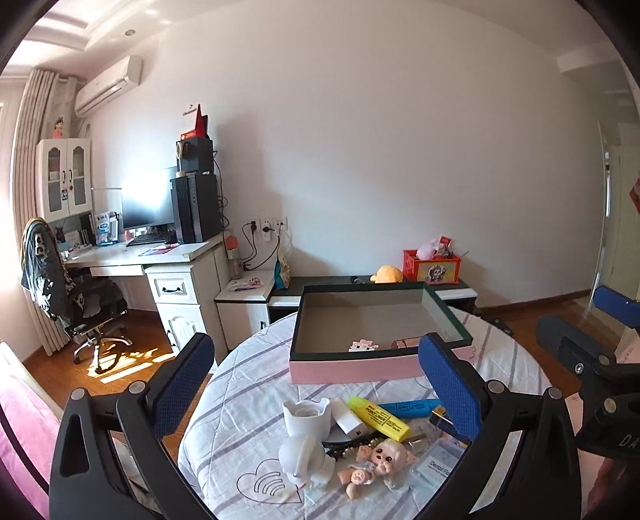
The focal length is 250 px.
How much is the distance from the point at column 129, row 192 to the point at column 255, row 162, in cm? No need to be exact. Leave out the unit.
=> 95
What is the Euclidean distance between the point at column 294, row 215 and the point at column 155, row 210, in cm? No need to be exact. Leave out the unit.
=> 94
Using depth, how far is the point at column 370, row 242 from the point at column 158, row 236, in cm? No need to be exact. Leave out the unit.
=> 141
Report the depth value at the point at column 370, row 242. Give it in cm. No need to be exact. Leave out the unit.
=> 154
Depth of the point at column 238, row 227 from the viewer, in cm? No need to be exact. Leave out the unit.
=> 154
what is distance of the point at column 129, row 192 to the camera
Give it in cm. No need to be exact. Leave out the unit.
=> 133
